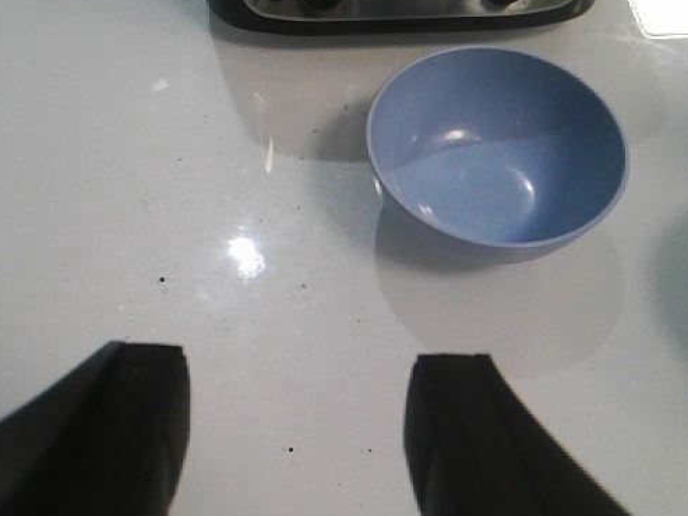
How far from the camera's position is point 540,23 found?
46.0 centimetres

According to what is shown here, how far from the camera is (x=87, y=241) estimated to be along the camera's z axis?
1.257 ft

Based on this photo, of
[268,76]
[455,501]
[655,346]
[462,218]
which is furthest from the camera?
[268,76]

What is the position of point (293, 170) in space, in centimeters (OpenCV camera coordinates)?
(-3.1, -5.3, 41.6)

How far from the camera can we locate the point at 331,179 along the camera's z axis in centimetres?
41.4

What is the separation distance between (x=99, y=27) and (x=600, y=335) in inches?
14.97

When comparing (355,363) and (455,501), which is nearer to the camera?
(455,501)

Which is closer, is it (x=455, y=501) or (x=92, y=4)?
(x=455, y=501)

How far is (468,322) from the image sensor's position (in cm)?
37.0

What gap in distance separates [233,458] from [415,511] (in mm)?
88

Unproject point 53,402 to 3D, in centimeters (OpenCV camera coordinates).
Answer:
(-3.9, 2.0, 9.2)

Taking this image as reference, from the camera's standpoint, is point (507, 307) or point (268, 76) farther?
point (268, 76)

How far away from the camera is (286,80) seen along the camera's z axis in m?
0.45

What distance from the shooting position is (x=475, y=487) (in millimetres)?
84

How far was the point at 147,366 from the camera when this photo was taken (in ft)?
0.35

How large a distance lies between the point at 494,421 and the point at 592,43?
1.465 feet

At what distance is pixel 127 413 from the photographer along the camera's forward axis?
0.10m

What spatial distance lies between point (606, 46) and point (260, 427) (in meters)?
0.35

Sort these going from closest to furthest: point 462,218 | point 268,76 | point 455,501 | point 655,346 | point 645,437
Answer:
point 455,501 → point 645,437 → point 655,346 → point 462,218 → point 268,76

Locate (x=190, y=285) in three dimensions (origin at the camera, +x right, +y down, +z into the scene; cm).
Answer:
(-8.4, 1.5, 37.3)

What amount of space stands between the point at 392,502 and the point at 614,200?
179 mm

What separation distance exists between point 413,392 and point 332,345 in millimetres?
253

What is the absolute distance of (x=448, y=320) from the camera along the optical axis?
0.37 metres
